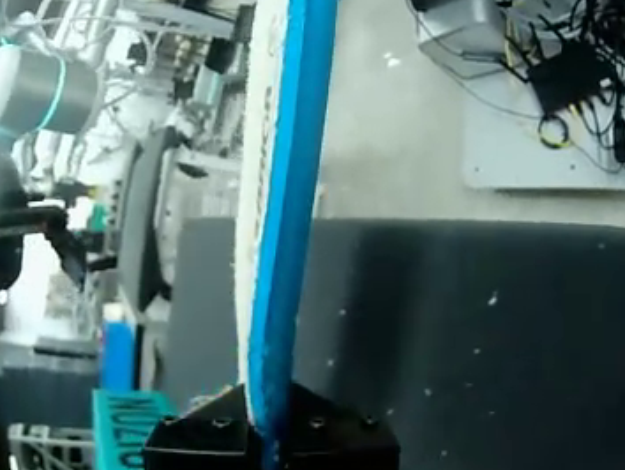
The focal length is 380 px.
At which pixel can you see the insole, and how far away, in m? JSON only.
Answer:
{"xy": [288, 154], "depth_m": 0.068}

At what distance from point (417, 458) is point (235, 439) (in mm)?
174

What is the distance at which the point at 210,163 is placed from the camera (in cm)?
140.8

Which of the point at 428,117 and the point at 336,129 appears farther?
the point at 336,129

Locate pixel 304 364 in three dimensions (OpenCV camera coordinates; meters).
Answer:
(-0.005, 0.114, 0.315)

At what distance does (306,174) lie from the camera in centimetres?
7.1

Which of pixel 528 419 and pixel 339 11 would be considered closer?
pixel 528 419

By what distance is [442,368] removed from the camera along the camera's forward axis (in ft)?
0.65

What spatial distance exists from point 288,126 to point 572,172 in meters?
0.88

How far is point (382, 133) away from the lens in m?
1.38

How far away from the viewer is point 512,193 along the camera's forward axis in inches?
34.88

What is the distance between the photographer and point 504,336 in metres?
0.17

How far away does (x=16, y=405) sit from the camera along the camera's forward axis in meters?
1.33

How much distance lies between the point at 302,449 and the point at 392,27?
1.66m

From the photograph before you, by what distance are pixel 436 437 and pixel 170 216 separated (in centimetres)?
134.9

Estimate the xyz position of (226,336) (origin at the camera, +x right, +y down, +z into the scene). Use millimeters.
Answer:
(-111, 134, 470)

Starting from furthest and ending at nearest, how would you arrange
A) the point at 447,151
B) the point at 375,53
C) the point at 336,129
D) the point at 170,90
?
the point at 170,90 → the point at 336,129 → the point at 375,53 → the point at 447,151

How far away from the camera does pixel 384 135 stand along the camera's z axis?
1372 mm
